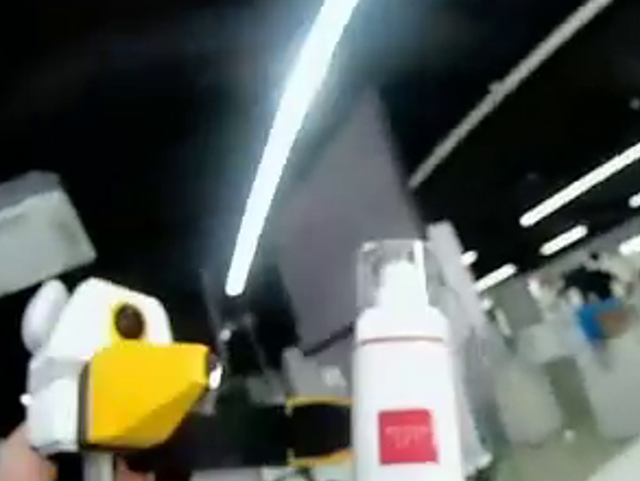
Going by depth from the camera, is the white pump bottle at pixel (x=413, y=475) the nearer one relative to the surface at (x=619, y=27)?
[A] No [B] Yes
B
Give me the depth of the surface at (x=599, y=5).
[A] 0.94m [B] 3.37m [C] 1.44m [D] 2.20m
D
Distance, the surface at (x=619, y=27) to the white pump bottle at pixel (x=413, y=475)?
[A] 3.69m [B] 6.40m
A
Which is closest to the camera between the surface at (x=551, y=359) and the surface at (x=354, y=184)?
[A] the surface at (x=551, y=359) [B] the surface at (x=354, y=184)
B
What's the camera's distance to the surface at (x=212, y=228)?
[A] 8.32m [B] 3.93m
B
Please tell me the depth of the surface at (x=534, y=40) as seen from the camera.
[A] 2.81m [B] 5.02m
A
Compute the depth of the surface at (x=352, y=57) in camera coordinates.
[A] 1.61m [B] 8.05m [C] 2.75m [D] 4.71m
C
